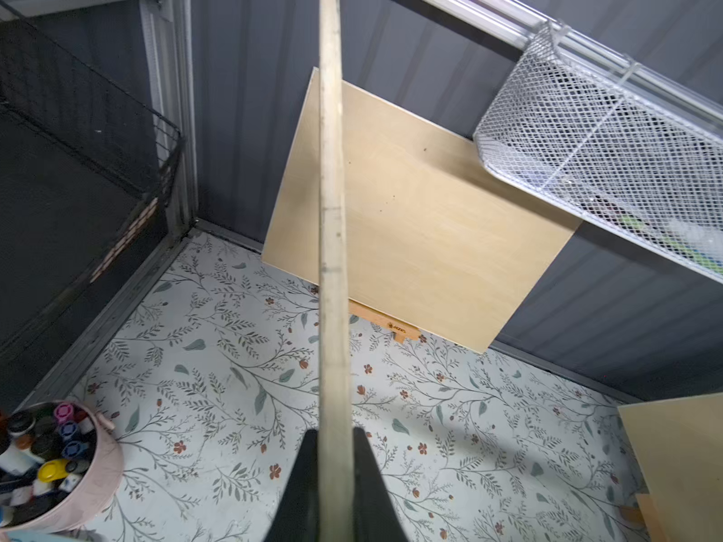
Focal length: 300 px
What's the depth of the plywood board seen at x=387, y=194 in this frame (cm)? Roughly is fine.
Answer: 48 centimetres
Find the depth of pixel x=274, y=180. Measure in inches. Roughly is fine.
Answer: 21 inches
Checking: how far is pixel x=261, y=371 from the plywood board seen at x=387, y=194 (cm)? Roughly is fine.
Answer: 33 centimetres
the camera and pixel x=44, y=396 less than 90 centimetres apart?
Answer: yep
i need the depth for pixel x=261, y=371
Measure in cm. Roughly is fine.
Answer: 47 centimetres
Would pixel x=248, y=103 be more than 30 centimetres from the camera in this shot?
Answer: yep
